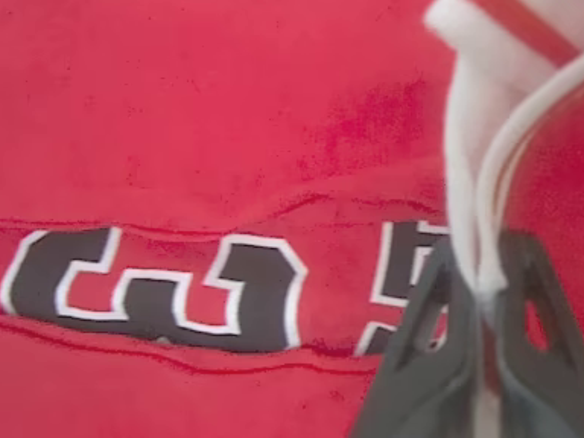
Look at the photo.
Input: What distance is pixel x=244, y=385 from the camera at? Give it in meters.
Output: 0.205 m
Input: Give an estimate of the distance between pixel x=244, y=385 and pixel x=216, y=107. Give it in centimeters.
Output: 7.5 cm
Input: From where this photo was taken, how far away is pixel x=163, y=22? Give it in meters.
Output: 0.223 m
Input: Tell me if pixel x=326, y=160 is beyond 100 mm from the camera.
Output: yes
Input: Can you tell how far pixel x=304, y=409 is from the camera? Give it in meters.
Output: 0.199 m
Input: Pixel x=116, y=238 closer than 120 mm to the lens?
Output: no
